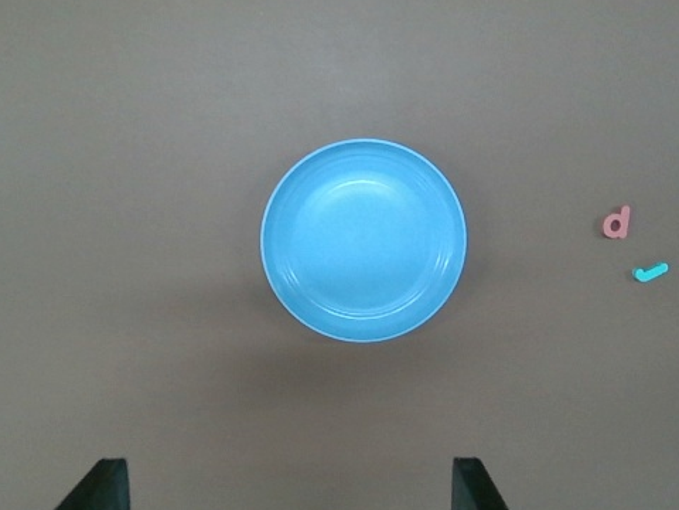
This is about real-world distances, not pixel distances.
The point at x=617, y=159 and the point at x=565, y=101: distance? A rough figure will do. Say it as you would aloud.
seventy-eight millimetres

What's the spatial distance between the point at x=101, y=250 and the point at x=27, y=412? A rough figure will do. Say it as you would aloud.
one hundred ninety-eight millimetres

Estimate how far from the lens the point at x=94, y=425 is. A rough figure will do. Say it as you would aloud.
five hundred seventy-four millimetres

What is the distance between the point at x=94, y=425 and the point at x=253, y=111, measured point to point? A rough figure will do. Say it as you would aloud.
three hundred seventy millimetres

